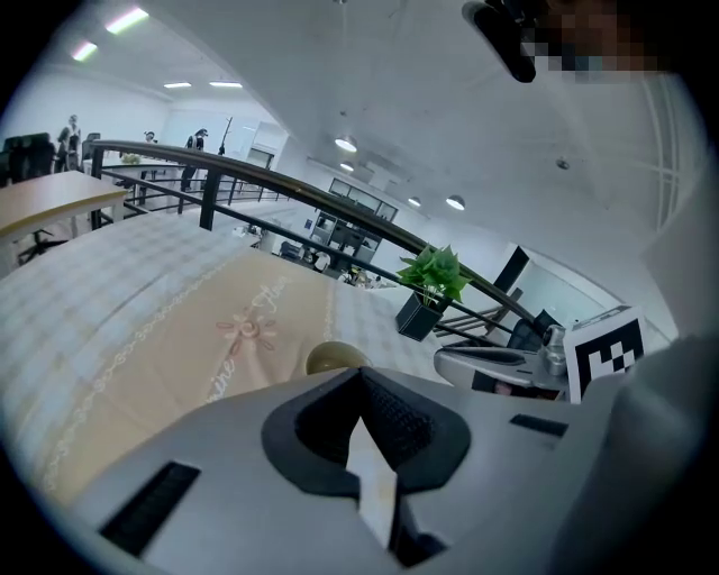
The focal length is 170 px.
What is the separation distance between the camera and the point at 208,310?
258 mm

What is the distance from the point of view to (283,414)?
0.05 metres

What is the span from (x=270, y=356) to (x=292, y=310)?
136mm

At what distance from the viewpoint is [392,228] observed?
732 mm

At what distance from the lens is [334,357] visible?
0.910ft

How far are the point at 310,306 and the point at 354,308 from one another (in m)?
0.14

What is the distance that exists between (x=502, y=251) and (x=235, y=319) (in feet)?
17.70

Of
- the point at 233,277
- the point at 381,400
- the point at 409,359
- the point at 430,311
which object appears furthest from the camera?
the point at 430,311

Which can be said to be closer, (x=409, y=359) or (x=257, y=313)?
(x=257, y=313)

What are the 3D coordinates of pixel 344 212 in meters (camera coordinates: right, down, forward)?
(-0.060, -0.306, 0.681)

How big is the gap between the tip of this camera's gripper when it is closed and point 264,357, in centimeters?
22.5

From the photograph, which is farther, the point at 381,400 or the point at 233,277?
the point at 233,277

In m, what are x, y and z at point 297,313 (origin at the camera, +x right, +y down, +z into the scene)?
(-0.141, 0.066, 0.375)

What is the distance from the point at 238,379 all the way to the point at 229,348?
56 millimetres

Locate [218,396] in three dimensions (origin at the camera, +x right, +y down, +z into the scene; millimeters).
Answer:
(-185, 148, 162)

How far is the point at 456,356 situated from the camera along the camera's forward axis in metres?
0.15

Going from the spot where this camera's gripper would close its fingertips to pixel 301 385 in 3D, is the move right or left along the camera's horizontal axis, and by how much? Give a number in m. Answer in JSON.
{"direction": "left", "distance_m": 0.037}

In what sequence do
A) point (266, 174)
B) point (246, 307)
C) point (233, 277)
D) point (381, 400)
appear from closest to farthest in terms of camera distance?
point (381, 400)
point (246, 307)
point (233, 277)
point (266, 174)

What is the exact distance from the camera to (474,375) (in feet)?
0.40

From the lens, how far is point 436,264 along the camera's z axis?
0.38m

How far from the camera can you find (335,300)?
49.7 cm

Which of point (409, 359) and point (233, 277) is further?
point (409, 359)

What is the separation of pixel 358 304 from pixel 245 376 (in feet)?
1.24

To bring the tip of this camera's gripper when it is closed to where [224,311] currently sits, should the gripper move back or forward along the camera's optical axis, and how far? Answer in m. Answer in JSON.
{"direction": "forward", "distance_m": 0.166}

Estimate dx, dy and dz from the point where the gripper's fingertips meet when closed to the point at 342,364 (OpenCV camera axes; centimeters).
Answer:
(-3.7, 8.5, 17.0)

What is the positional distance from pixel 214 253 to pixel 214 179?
19.87 inches

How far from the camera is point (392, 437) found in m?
0.07
